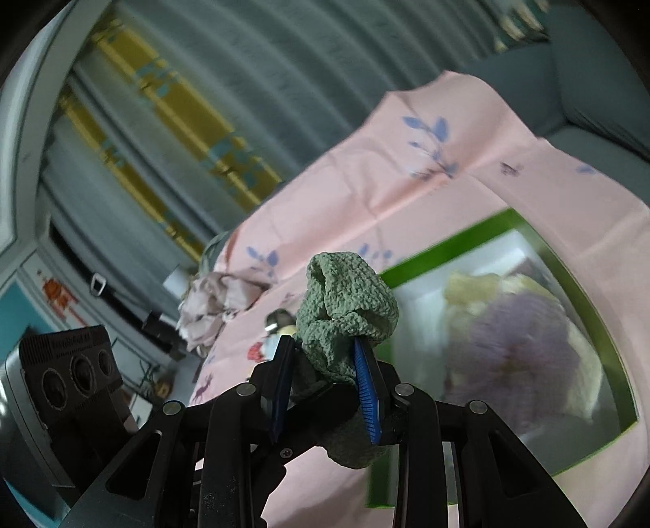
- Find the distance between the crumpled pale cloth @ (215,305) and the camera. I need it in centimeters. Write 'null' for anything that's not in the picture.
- 74.3 centimeters
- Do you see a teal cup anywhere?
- No
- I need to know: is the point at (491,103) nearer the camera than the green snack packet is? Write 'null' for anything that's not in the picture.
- null
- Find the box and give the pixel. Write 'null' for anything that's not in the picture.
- (467,236)
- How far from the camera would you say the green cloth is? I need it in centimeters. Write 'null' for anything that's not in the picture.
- 11.3 centimeters
